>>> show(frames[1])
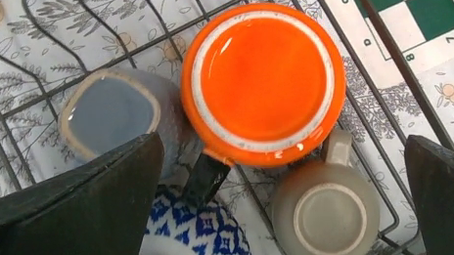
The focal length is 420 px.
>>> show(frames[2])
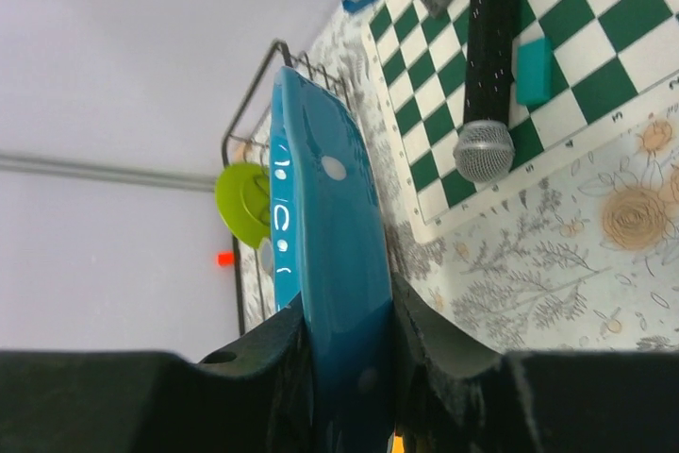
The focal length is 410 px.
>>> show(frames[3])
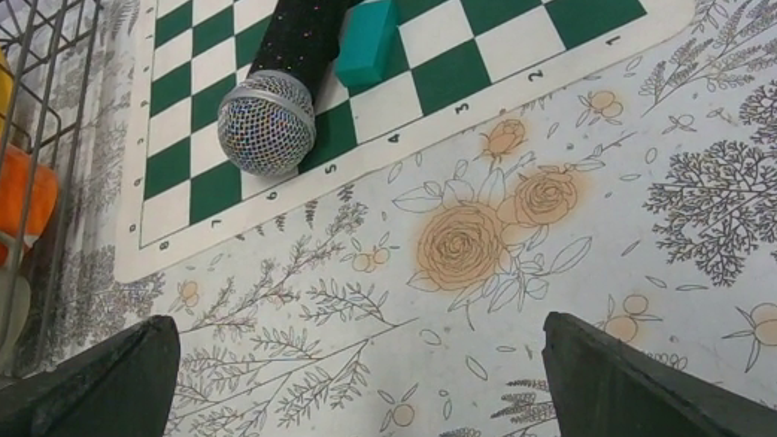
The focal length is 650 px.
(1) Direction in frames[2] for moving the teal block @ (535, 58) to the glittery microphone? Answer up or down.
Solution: down
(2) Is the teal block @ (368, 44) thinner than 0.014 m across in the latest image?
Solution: no
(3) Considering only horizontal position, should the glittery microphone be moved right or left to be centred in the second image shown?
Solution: left
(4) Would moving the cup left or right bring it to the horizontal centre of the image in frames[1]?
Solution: left
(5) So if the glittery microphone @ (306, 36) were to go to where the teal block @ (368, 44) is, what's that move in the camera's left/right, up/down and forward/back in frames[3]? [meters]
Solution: right 0.034 m, down 0.003 m, forward 0.002 m
